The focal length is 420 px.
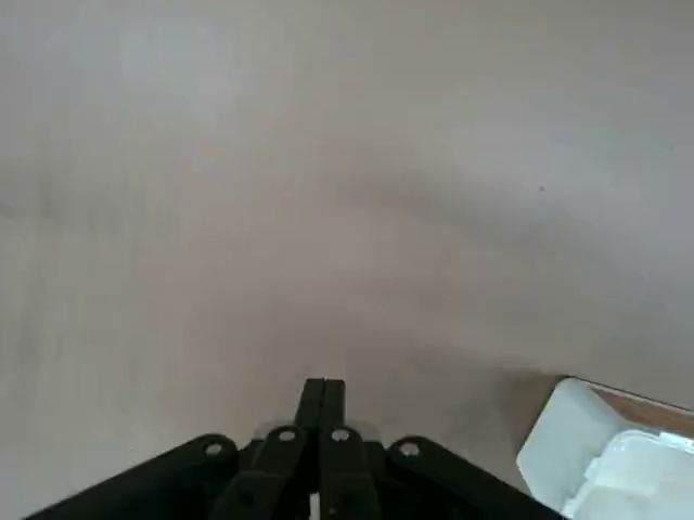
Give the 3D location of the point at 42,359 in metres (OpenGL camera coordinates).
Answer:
(-0.316, -0.096, -0.431)

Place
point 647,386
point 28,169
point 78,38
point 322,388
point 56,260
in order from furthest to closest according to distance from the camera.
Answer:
1. point 647,386
2. point 56,260
3. point 28,169
4. point 78,38
5. point 322,388

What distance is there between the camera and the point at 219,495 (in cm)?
7.9

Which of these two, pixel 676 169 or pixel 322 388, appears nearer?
pixel 322 388

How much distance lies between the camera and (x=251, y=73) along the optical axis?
36.3 cm

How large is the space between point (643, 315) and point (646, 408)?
3.99 inches

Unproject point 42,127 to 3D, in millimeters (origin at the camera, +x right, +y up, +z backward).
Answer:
(-268, 122, -364)

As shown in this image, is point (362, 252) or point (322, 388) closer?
point (322, 388)

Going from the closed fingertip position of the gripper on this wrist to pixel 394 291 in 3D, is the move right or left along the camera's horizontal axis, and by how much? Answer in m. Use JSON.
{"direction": "right", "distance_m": 0.055}

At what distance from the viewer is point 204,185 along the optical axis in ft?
1.276

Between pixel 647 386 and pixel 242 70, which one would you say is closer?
pixel 242 70

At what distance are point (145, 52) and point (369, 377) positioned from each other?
14.86 inches

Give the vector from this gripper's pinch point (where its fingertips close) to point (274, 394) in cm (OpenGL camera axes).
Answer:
(-7.3, -9.1, -30.6)

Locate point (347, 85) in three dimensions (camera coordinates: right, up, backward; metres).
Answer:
(-0.001, 0.161, -0.371)

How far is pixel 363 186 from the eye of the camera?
400mm

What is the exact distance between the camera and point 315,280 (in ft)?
1.394

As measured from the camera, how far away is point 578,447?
16.33 inches

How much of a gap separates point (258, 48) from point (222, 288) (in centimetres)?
22.4

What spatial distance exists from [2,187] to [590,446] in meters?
0.598

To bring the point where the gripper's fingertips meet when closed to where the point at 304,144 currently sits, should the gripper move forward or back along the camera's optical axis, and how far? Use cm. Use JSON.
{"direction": "forward", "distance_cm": 22.8}

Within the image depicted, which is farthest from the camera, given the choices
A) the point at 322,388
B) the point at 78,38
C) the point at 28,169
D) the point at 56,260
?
the point at 56,260

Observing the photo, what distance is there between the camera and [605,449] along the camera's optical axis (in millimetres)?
384

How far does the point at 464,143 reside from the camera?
1.293ft

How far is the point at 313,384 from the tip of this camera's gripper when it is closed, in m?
0.015

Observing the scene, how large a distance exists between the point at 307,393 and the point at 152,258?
1.070ft

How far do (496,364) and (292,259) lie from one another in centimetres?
25.6

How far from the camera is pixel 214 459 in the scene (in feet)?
0.332
